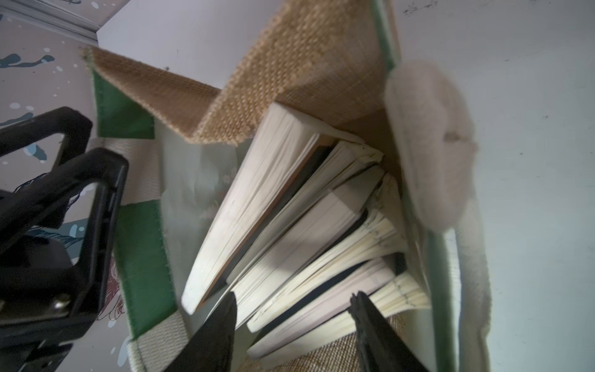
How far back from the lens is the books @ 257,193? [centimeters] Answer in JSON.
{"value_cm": 10.7}
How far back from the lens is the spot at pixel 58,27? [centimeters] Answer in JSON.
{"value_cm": 51.2}
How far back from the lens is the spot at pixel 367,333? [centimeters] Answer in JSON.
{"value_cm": 7.7}
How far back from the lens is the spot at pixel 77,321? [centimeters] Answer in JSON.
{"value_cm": 10.2}
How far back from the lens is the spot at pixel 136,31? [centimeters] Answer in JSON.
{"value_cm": 46.7}
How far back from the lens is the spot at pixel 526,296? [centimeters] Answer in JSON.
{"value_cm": 22.4}
